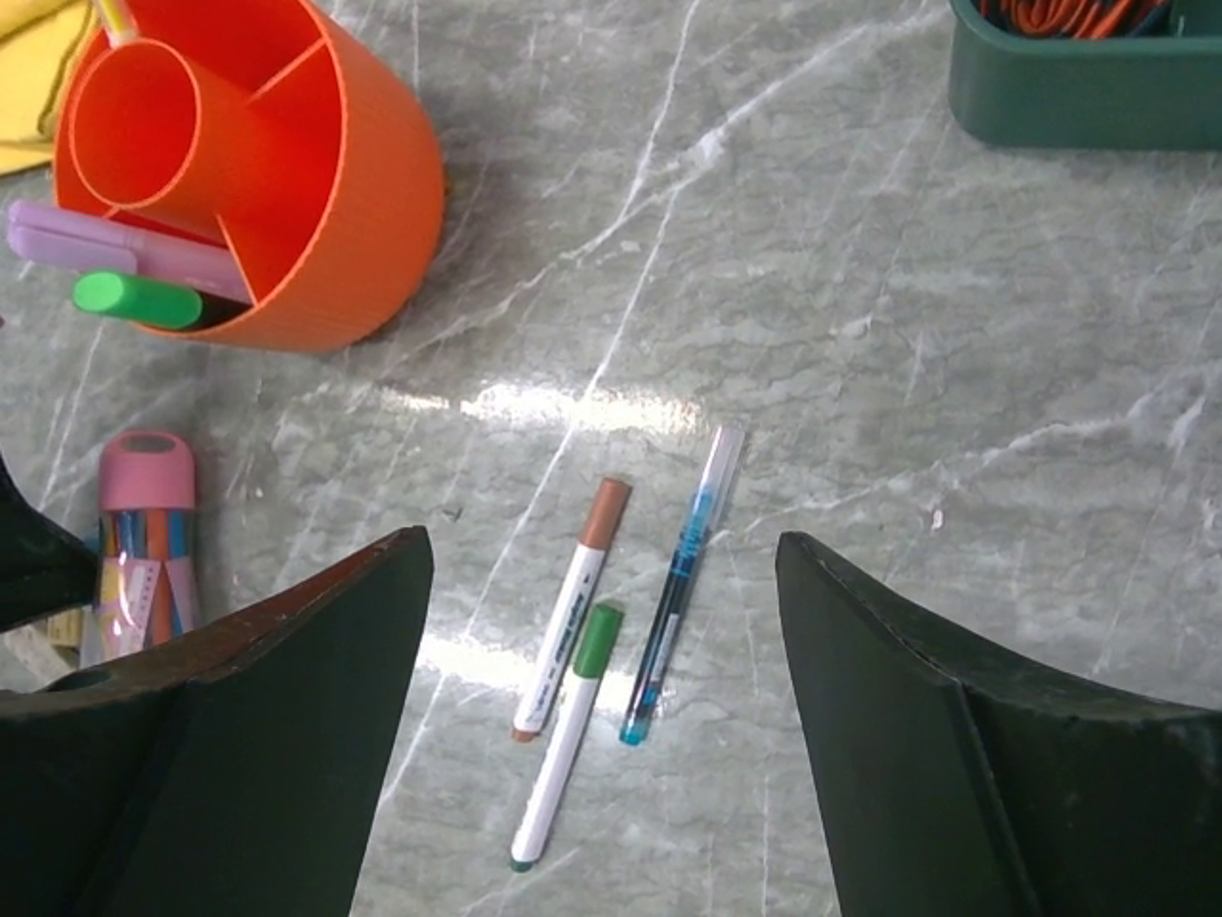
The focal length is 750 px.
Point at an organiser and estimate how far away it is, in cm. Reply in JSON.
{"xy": [243, 128], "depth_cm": 27.7}
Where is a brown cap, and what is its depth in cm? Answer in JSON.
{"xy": [613, 491], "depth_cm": 32.7}
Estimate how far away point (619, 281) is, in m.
0.339
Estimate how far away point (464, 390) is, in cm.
35.9
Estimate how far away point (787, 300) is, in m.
0.316
